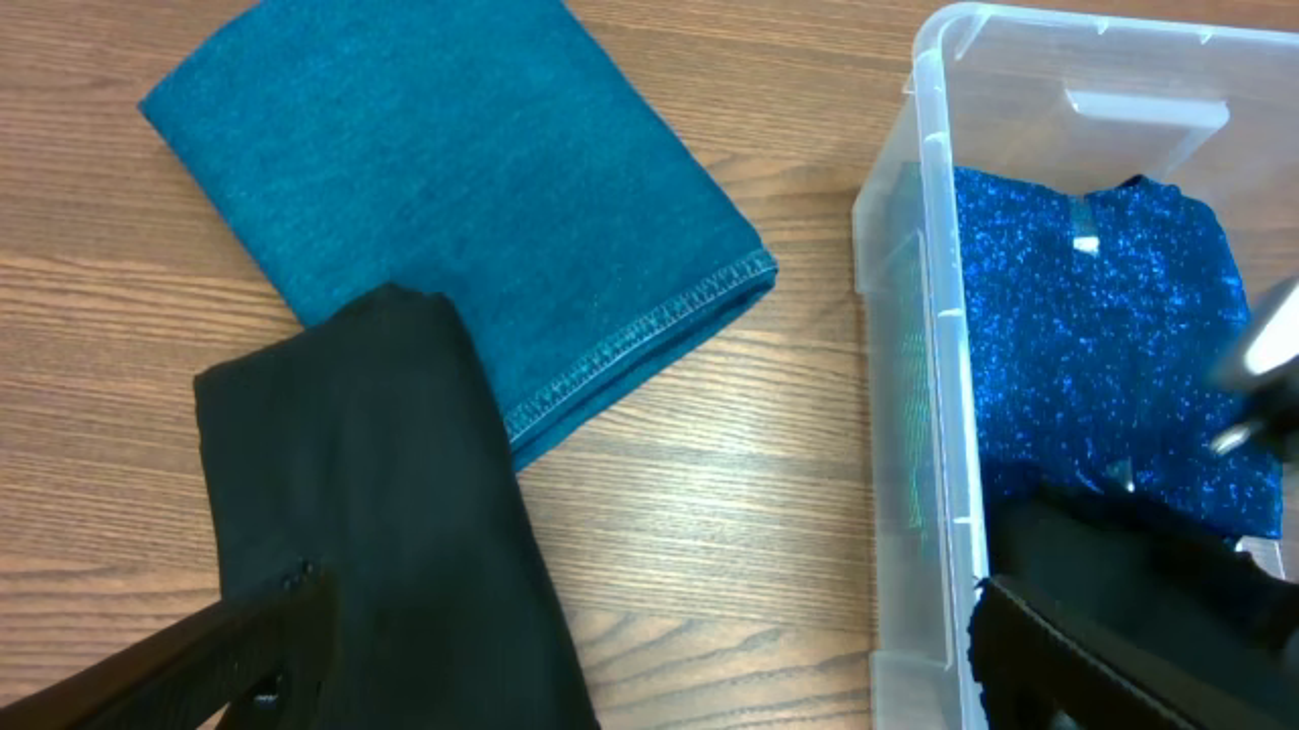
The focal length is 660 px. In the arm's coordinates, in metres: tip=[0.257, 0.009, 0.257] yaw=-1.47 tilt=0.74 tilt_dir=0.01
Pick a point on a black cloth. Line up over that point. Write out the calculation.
Black cloth: at (362, 485)
Going straight down, the gripper lands at: (606, 569)
Error right in the image ≈ -0.109 m
Error up in the image ≈ 0.035 m
Image right, in the arm's axes = (cos(yaw), sin(yaw)) = (cos(-1.47), sin(-1.47)) = (0.101, -0.995)
Image up, in the arm's axes = (-sin(yaw), cos(yaw)) = (0.995, 0.101)
Move = error right * image right + error up * image up = -0.109 * (0.101, -0.995) + 0.035 * (0.995, 0.101) = (0.024, 0.112) m
Target = tip + move = (0.257, 0.009) + (0.024, 0.112) = (0.281, 0.121) m
Distance to move = sqrt(0.024^2 + 0.112^2) = 0.115 m
Lined up before moving (within 0.02 m)? 0.115 >= 0.02, so no
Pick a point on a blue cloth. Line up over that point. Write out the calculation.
Blue cloth: at (421, 142)
Going straight down, the gripper lands at: (606, 569)
Error right in the image ≈ -0.107 m
Error up in the image ≈ 0.219 m
Image right, in the arm's axes = (cos(yaw), sin(yaw)) = (cos(-1.47), sin(-1.47)) = (0.101, -0.995)
Image up, in the arm's axes = (-sin(yaw), cos(yaw)) = (0.995, 0.101)
Move = error right * image right + error up * image up = -0.107 * (0.101, -0.995) + 0.219 * (0.995, 0.101) = (0.207, 0.129) m
Target = tip + move = (0.257, 0.009) + (0.207, 0.129) = (0.464, 0.138) m
Distance to move = sqrt(0.207^2 + 0.129^2) = 0.244 m
Lined up before moving (within 0.02 m)? 0.244 >= 0.02, so no
